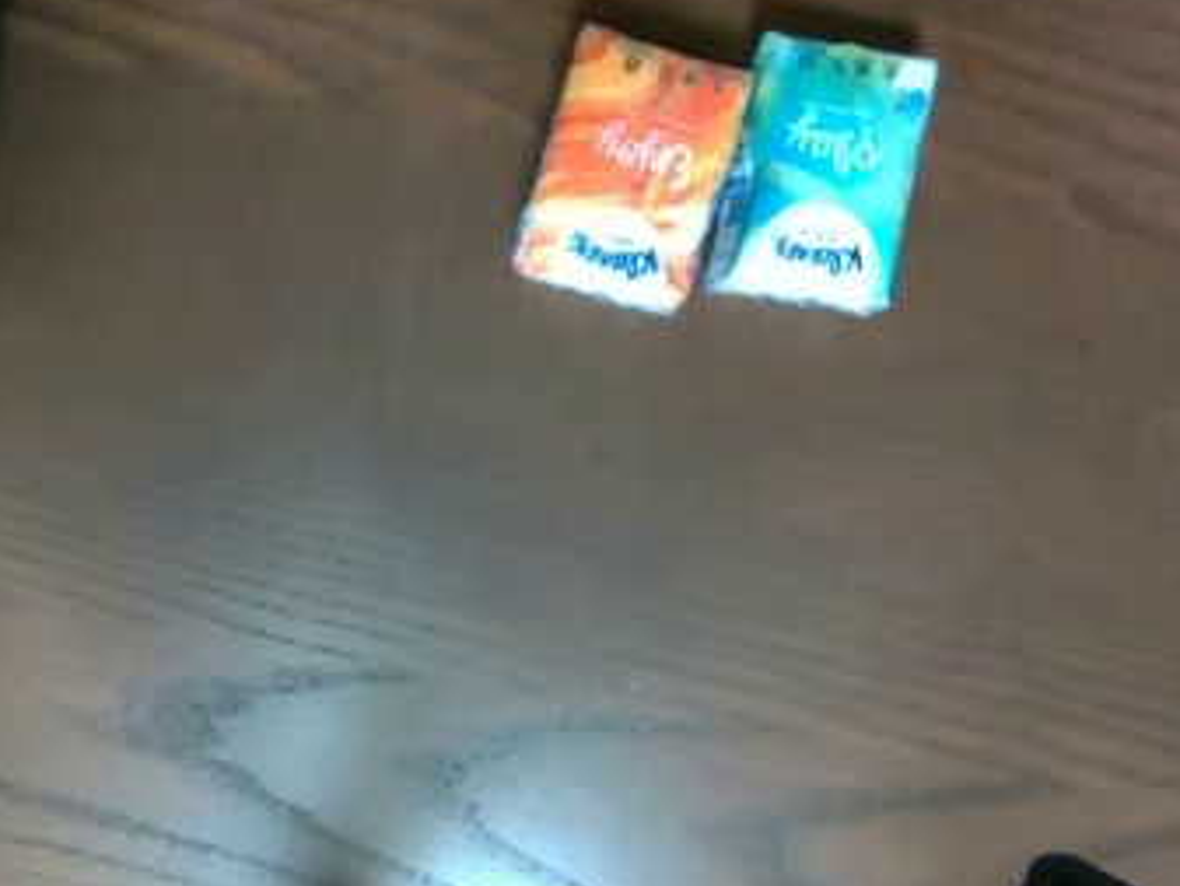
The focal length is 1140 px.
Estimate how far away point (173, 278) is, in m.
0.378
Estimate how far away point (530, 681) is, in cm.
39.1
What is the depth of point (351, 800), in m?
0.399
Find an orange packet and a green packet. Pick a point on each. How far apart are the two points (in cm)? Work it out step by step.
Orange packet: pixel (649, 120), depth: about 33.4 cm
Green packet: pixel (821, 183), depth: about 32.8 cm
Difference in the image plane: about 5.3 cm
Depth difference = 33.4 - 32.8 = 0.6 cm
Total distance = sqrt(difference in the image plane^2 + depth difference^2) = sqrt(5.3^2 + 0.6^2) = 5.3 cm
